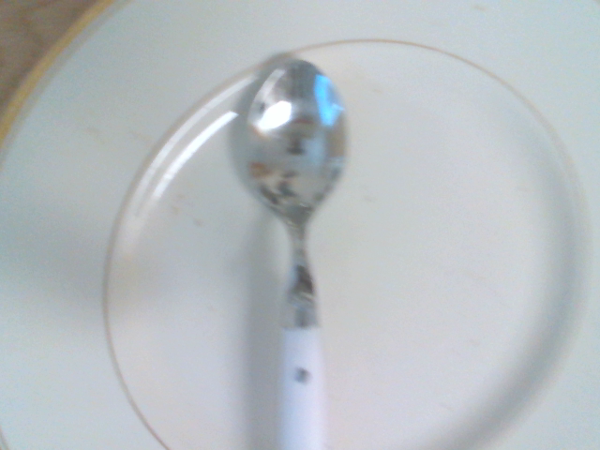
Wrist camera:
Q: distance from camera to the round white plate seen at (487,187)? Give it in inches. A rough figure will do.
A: ~8in
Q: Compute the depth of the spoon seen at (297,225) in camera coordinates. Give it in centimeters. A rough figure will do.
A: ~20cm
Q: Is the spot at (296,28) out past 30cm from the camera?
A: no
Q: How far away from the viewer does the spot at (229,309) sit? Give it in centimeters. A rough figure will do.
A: ~20cm
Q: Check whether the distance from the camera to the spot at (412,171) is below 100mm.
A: no
